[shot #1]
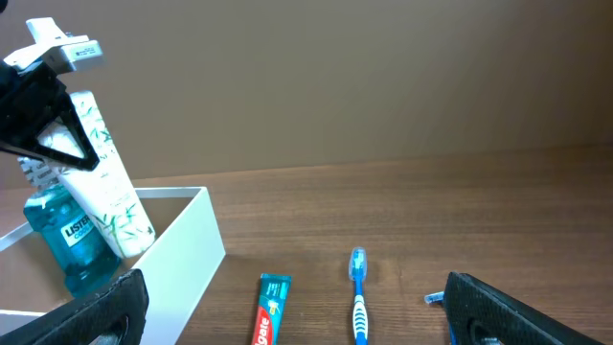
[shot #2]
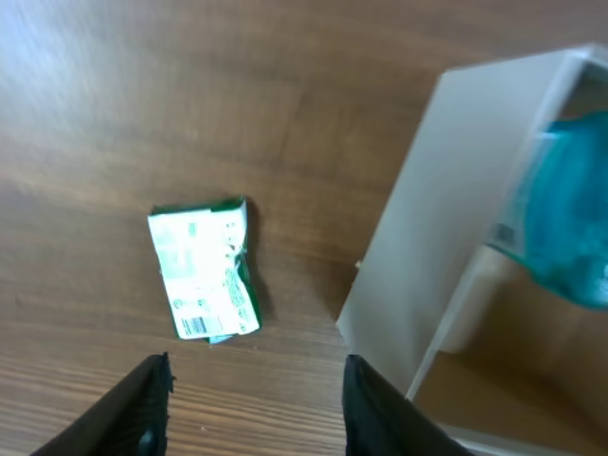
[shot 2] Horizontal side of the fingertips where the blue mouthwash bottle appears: right
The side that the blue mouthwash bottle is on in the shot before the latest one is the left.
